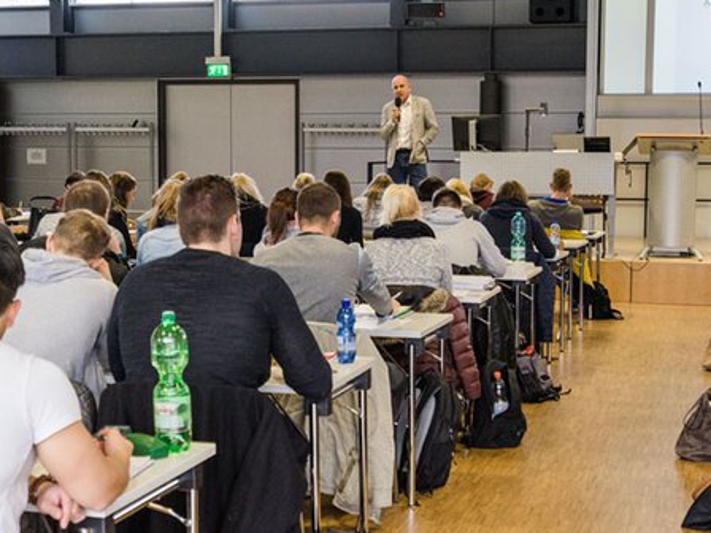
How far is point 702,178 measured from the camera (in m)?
15.2

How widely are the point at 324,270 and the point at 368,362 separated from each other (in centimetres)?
63

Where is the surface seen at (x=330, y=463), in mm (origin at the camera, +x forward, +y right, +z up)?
(5199, -99, -799)

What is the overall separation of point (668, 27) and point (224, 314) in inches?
457

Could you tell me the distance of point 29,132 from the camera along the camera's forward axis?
58.6ft

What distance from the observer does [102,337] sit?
4220 millimetres

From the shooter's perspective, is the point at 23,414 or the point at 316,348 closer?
the point at 23,414

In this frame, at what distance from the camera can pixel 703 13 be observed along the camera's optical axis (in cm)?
1421

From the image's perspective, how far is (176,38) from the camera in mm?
17190

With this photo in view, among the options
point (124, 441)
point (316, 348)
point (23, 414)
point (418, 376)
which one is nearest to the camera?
point (23, 414)

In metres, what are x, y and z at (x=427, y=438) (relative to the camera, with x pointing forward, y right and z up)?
(5.79, 0.33, -0.78)

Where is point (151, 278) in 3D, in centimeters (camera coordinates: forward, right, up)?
(390, -62, -4)

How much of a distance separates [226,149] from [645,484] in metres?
12.0

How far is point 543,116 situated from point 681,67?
201cm

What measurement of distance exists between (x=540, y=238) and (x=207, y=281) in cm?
537

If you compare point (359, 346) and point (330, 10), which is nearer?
point (359, 346)

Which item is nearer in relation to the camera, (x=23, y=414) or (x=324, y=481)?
(x=23, y=414)

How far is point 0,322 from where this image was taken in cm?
267

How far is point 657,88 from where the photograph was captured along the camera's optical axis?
14.6 metres

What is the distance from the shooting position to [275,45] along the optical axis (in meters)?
16.8

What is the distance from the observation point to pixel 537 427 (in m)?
7.14

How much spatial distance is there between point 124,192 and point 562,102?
7.92 metres

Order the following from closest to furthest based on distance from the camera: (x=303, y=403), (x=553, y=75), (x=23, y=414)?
(x=23, y=414) < (x=303, y=403) < (x=553, y=75)
